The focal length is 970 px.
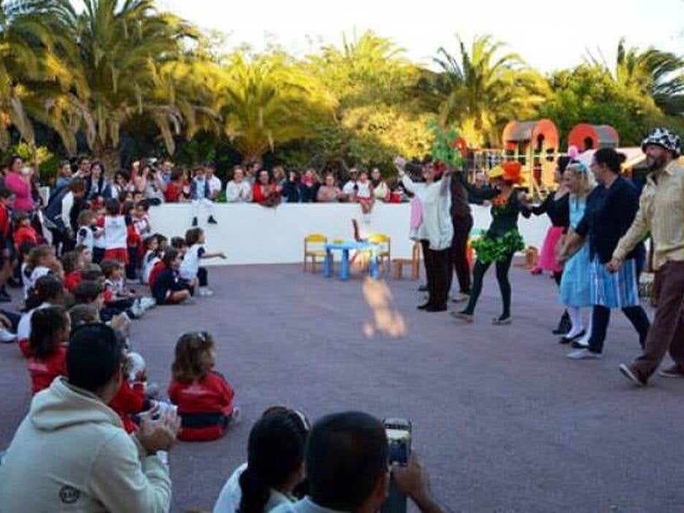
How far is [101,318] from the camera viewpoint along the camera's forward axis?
9.46 metres

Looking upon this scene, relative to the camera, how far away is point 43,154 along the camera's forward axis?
88.7 feet

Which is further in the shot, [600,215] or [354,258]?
[354,258]

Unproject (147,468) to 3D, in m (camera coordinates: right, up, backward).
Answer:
(-0.68, -0.74, -3.38)

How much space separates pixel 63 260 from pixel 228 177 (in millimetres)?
22755

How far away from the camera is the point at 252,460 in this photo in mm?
3148

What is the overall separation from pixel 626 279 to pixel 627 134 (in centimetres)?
2941

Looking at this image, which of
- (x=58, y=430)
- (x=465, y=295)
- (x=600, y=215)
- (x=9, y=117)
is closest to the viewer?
(x=58, y=430)

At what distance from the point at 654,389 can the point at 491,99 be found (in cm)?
2876

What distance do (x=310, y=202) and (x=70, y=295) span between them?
41.4 ft

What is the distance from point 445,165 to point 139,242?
5.68 m

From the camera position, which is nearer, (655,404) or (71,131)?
(655,404)

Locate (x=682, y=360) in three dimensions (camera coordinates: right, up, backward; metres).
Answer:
(2.85, -0.87, -8.14)

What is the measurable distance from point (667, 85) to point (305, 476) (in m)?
39.9

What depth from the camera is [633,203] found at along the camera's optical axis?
27.9ft

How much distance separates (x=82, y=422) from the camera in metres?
3.04

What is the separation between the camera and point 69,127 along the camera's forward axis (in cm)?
2241

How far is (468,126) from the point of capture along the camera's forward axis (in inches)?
1367

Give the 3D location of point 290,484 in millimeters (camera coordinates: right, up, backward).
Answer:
(-170, -751, -3188)

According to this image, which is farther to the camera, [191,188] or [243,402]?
[191,188]

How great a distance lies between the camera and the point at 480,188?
11922 millimetres

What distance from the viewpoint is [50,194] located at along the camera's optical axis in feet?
52.1

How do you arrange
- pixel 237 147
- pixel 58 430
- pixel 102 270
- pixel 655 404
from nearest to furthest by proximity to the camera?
1. pixel 58 430
2. pixel 655 404
3. pixel 102 270
4. pixel 237 147
